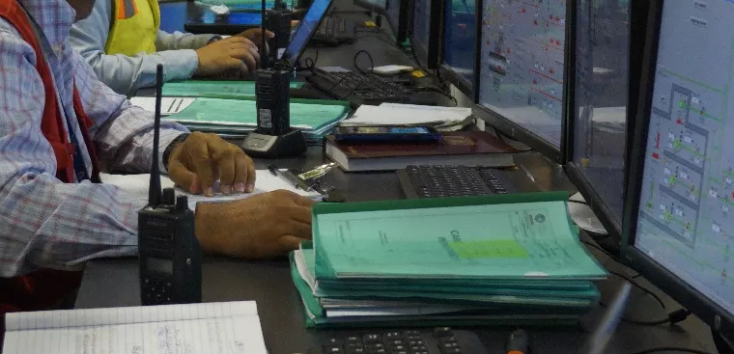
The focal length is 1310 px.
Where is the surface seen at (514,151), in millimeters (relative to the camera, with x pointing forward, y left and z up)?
(2292, -253, 44)

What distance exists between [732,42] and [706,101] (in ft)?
0.26

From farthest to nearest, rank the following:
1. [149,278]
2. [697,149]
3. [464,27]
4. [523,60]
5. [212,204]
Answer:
[464,27]
[523,60]
[212,204]
[149,278]
[697,149]

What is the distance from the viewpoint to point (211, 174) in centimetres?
209

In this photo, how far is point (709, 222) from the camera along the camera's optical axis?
1.26m

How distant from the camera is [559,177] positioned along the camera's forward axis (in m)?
2.19

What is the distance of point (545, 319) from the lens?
4.83 ft

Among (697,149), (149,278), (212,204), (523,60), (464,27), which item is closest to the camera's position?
(697,149)

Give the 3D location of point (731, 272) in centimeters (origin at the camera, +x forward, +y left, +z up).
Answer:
(122, -33, -9)

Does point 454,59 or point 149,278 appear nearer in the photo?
point 149,278

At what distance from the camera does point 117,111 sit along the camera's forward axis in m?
2.49

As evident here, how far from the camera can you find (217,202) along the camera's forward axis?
1833mm

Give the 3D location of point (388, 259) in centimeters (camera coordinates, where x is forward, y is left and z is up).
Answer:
(150, -2, -9)

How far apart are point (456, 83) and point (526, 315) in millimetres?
1238

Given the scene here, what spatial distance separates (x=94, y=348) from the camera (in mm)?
1363

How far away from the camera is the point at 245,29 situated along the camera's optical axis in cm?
402

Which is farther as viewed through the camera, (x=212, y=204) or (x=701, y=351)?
(x=212, y=204)

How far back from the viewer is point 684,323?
150 centimetres

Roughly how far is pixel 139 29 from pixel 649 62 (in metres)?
2.34

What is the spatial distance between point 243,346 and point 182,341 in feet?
0.22

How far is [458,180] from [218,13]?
2.51 meters

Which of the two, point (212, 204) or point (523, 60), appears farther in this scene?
point (523, 60)

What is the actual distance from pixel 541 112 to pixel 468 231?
1.71ft
